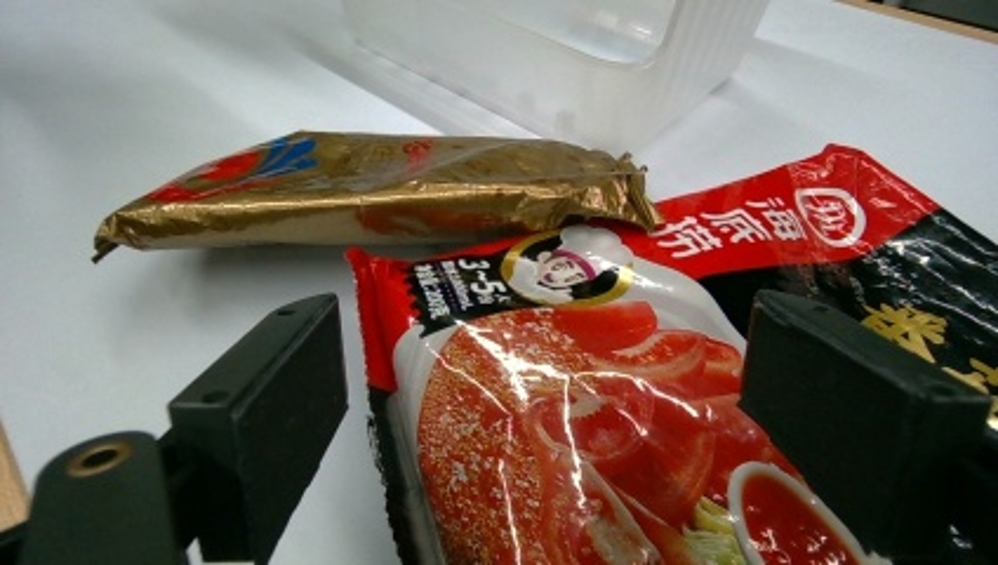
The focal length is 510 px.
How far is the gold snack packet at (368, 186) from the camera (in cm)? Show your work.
Real size ≈ 17.2 cm
Endpoints: (139, 199), (644, 172)
Apparent size = √((644 − 139)² + (199 − 172)²) = 506 px
Distance = focal length × real size ÷ apparent size = 510 × 17.2 ÷ 506 = 17.3 cm
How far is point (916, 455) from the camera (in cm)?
6.0
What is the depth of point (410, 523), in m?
0.12
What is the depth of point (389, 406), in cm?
13.0
